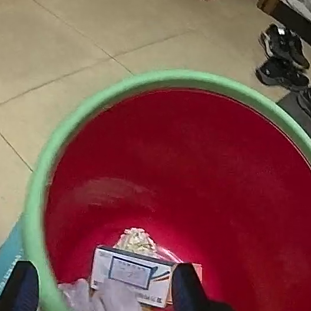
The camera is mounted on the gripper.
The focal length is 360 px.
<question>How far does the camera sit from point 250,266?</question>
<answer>about 37.2 centimeters</answer>
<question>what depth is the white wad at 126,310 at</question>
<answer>about 35.9 centimeters</answer>
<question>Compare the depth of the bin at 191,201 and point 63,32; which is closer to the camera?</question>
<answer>the bin at 191,201</answer>
